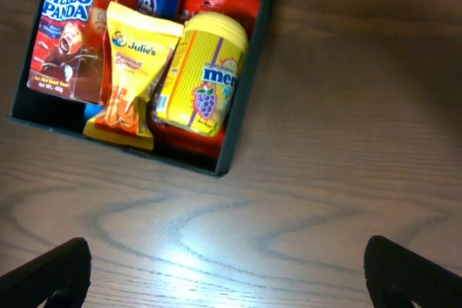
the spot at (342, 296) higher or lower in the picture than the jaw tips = lower
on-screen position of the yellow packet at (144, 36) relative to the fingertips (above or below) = above
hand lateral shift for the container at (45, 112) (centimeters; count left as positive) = +17.8
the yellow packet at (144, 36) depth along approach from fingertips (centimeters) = 19.3
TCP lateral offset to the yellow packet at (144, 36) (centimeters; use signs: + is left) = +7.0
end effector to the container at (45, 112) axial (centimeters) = 19.8
